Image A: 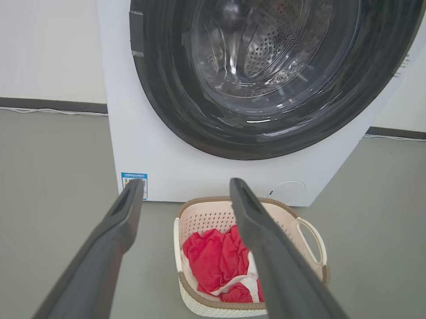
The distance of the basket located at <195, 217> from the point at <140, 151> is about 20.9cm.
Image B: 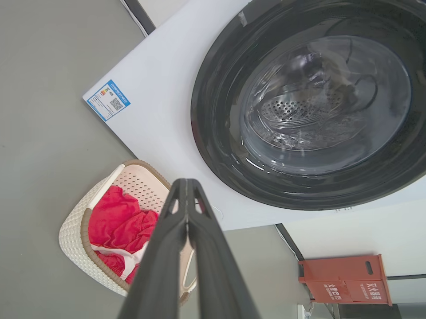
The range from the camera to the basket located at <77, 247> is 34.9cm.
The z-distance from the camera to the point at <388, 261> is 158.5cm.
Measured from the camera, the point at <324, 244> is 160.7cm away.
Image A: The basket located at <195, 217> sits 53.6cm from the camera.
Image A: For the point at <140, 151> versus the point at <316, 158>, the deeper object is the point at <316, 158>.
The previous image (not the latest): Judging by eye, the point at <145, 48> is 34.5cm from the camera.
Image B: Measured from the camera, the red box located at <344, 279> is 157.2cm away.
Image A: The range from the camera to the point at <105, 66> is 37.4cm.
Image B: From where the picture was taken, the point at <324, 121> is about 49.0cm away.
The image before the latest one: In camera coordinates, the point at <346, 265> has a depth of 62.9cm.
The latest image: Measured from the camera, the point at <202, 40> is 38.8cm away.
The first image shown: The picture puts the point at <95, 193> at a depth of 65.3cm.
